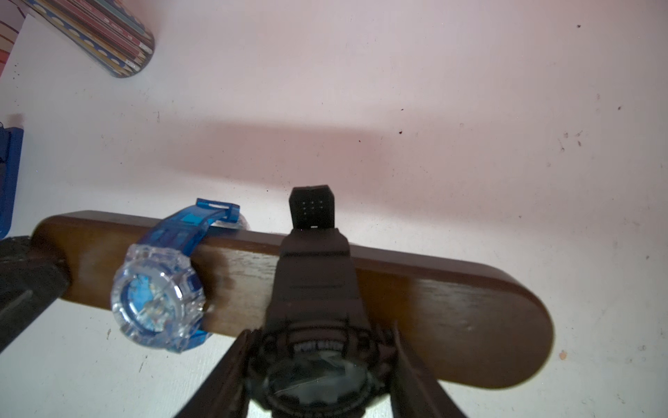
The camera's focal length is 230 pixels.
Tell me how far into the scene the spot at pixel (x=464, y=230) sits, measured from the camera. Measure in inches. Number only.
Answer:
9.6
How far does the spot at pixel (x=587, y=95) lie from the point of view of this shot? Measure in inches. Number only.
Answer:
9.9
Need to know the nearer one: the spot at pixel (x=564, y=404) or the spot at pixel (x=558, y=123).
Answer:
spot at pixel (x=564, y=404)
